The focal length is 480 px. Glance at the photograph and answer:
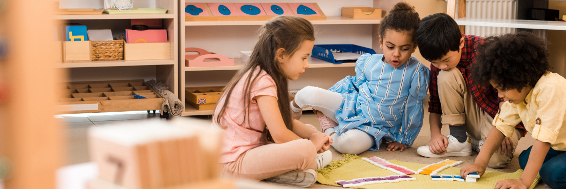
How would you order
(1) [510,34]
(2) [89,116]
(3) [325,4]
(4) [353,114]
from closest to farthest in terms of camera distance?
(1) [510,34], (4) [353,114], (2) [89,116], (3) [325,4]

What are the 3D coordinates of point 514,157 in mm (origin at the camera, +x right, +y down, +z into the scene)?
(779, 212, 1628)

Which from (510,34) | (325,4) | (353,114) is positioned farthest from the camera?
(325,4)

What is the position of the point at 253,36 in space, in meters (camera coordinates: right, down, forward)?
(-0.16, -0.31, 2.59)

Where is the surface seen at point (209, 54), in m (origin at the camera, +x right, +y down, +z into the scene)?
(-0.35, -0.19, 2.30)

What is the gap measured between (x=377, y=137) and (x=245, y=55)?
2.88 feet

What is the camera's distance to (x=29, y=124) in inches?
8.1

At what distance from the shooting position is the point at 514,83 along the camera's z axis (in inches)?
46.1

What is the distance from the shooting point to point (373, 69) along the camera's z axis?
1762 millimetres

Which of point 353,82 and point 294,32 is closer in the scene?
point 294,32

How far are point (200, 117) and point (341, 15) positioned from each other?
974 mm

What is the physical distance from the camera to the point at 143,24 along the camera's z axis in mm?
2299

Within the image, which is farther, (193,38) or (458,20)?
(193,38)

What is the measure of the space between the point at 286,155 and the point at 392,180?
332 millimetres

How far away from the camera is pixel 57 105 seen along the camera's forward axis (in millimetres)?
214

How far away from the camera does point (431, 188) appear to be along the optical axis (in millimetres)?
1301

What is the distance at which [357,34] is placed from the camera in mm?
2730

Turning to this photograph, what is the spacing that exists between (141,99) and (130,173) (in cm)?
190

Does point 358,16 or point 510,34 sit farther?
point 358,16

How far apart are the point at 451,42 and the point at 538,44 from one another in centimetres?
32

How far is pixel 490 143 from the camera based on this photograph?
53.0 inches

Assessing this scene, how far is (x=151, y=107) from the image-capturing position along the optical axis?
81.9 inches

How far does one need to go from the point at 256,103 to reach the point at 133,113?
1.26m
